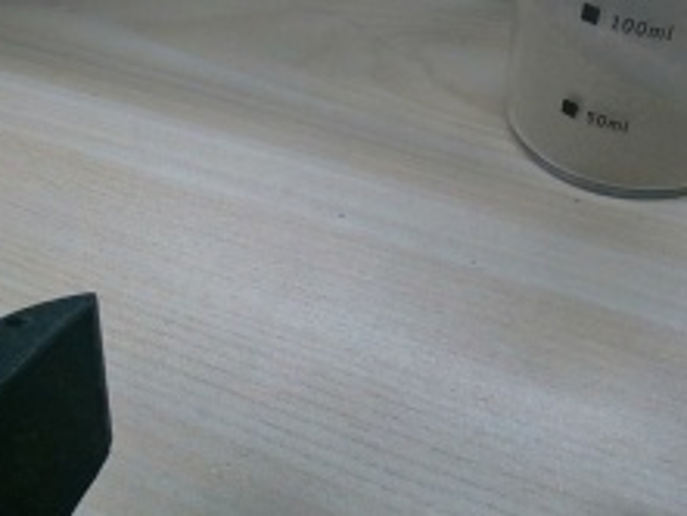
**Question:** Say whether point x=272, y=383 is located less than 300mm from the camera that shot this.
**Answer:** yes

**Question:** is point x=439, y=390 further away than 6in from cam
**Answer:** no

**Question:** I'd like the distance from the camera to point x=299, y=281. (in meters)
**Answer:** 0.142m

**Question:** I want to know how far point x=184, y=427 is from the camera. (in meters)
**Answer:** 0.123m

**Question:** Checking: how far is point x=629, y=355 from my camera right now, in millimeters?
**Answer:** 123mm

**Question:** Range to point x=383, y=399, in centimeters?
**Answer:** 12.3cm

